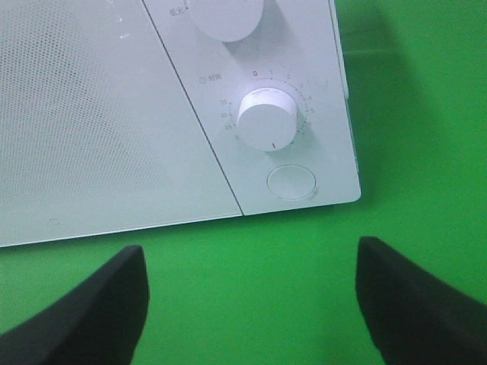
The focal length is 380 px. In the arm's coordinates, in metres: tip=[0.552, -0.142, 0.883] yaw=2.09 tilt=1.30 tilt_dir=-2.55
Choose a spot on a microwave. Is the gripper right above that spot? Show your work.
Microwave: at (153, 113)
Spot straight below the gripper: below the image
Offset right in the image ≈ -0.062 m
Offset up in the image ≈ 0.146 m
Image right, in the arm's axes = (cos(yaw), sin(yaw)) = (cos(2.09), sin(2.09)) = (-0.496, 0.868)
Image up, in the arm's axes = (-sin(yaw), cos(yaw)) = (-0.868, -0.496)
Move = offset right × image right + offset up × image up = -0.062 × (-0.496, 0.868) + 0.146 × (-0.868, -0.496) = (-0.096, -0.126) m
Goal = tip + move = (0.552, -0.142) + (-0.096, -0.126) = (0.456, -0.268) m
Length of the move = √((-0.096)² + (-0.126)²) = 0.158 m
Lined up (within 0.02 m)? 0.158 ≥ 0.02, so no
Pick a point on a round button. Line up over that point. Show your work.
Round button: at (291, 182)
Spot straight below the gripper: below the image
Offset right in the image ≈ 0.017 m
Offset up in the image ≈ 0.137 m
Image right, in the arm's axes = (cos(yaw), sin(yaw)) = (cos(2.09), sin(2.09)) = (-0.496, 0.868)
Image up, in the arm's axes = (-sin(yaw), cos(yaw)) = (-0.868, -0.496)
Move = offset right × image right + offset up × image up = 0.017 × (-0.496, 0.868) + 0.137 × (-0.868, -0.496) = (-0.127, -0.053) m
Goal = tip + move = (0.552, -0.142) + (-0.127, -0.053) = (0.425, -0.195) m
Length of the move = √((-0.127)² + (-0.053)²) = 0.138 m
Lined up before the move (within 0.02 m)? 0.138 ≥ 0.02, so no
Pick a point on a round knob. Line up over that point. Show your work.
Round knob: at (268, 112)
Spot straight below the gripper: below the image
Offset right in the image ≈ 0.013 m
Offset up in the image ≈ 0.119 m
Image right, in the arm's axes = (cos(yaw), sin(yaw)) = (cos(2.09), sin(2.09)) = (-0.496, 0.868)
Image up, in the arm's axes = (-sin(yaw), cos(yaw)) = (-0.868, -0.496)
Move = offset right × image right + offset up × image up = 0.013 × (-0.496, 0.868) + 0.119 × (-0.868, -0.496) = (-0.110, -0.048) m
Goal = tip + move = (0.552, -0.142) + (-0.110, -0.048) = (0.442, -0.190) m
Length of the move = √((-0.110)² + (-0.048)²) = 0.120 m
Lined up before the move (within 0.02 m)? 0.120 ≥ 0.02, so no
